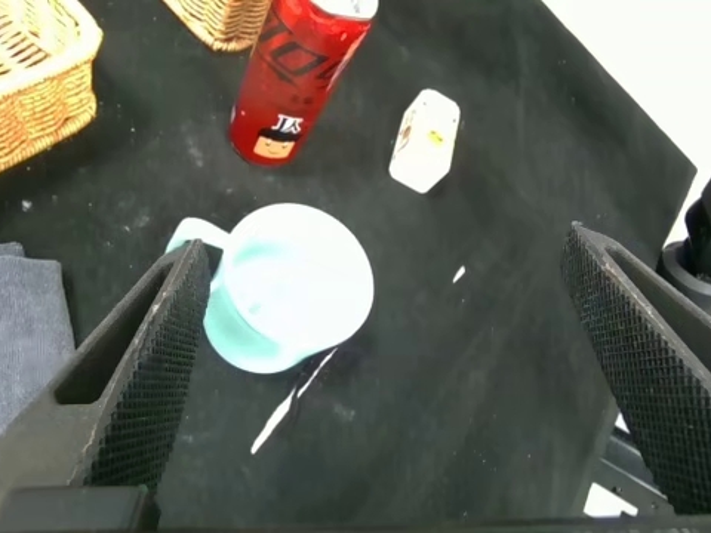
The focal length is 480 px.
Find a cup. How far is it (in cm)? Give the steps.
Position in the image: (289, 289)
Endpoints: (249, 214), (314, 354)
Apparent size = √((314 − 249)² + (354 − 214)²) = 154 px
True size ≈ 7.6 cm
Distance from the camera = focal length × true size ÷ apparent size = 480 × 7.6 ÷ 154 = 23.7 cm
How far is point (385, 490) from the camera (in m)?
0.31
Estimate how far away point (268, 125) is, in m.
0.33
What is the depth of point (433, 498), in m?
0.33
